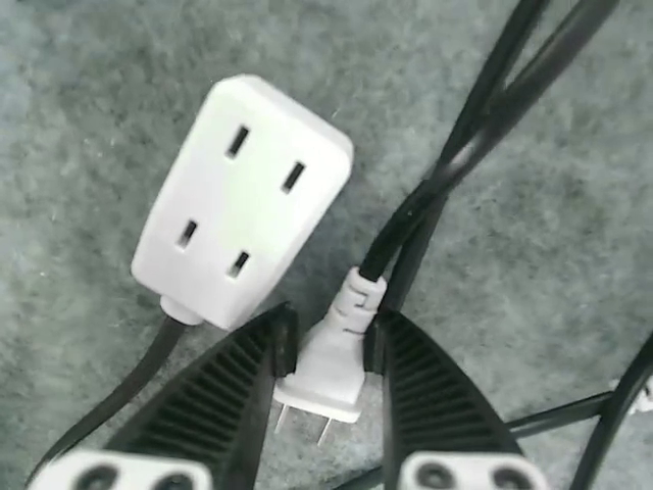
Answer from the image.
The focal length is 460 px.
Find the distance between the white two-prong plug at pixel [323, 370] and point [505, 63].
Estimated: 3.2 inches.
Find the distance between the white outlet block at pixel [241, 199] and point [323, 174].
Estimated: 0.7 inches.
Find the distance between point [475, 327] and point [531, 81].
Estimated: 2.6 inches.
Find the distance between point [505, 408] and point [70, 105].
Estimated: 5.3 inches.
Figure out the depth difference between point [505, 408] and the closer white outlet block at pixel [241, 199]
Around 1.6 inches, I think.
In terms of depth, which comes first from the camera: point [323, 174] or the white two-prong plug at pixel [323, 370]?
Point [323, 174].
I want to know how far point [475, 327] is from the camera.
Close to 4.7 inches.
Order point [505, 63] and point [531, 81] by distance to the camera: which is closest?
Should be point [531, 81].
